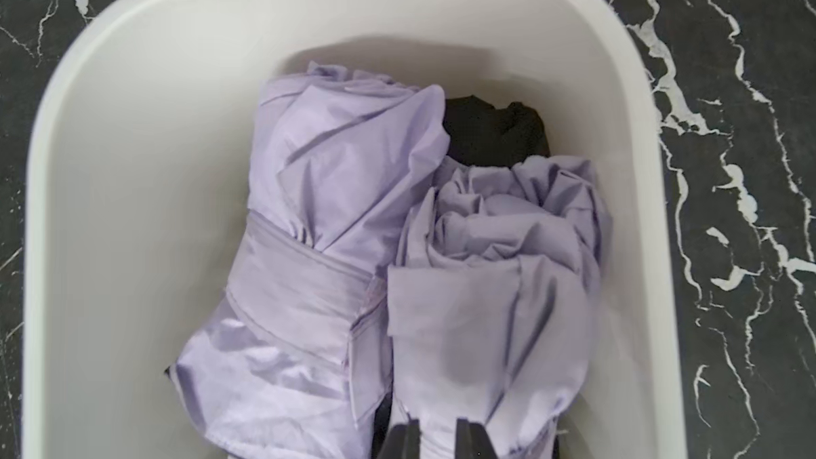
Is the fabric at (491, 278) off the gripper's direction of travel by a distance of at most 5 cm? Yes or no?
yes
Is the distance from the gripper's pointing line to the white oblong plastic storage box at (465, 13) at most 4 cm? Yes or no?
no
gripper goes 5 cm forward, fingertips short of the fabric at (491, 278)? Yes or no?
no
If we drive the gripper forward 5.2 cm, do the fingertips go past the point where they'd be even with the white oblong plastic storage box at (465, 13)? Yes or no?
no
